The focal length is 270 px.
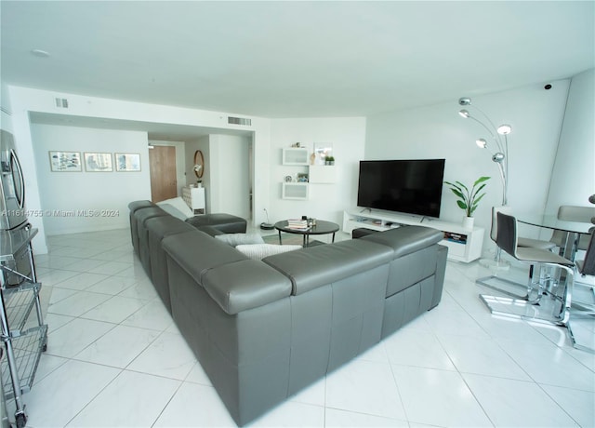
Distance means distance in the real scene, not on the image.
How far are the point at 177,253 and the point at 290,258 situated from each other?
2.47 feet

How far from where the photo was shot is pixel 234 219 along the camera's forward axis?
466cm

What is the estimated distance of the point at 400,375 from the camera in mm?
1799

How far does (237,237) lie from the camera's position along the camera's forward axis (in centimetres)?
229

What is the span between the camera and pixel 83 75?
3.24 m

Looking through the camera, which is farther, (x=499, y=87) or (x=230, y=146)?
(x=230, y=146)

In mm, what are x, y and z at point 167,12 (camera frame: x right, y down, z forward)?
(-951, -1476, 1950)

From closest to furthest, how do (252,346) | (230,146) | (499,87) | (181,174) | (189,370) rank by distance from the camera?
(252,346), (189,370), (499,87), (230,146), (181,174)

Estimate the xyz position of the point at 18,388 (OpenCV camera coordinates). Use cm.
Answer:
(-145, 91, 138)

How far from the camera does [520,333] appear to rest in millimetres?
2303

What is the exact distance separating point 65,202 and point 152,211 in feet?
11.5

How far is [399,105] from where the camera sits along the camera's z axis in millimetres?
4711

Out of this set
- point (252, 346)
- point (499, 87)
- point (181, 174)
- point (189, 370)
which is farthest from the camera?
point (181, 174)

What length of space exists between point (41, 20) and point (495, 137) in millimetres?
5311

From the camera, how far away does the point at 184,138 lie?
757 cm

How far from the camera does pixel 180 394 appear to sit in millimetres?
1609

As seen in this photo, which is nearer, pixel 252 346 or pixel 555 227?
pixel 252 346

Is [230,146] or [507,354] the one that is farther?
[230,146]

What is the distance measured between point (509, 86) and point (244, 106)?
13.3ft

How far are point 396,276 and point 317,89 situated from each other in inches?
114

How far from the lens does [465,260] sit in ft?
12.8

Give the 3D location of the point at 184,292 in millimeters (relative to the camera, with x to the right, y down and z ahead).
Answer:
(-780, 542, 1836)

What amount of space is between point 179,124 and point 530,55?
5.10 meters
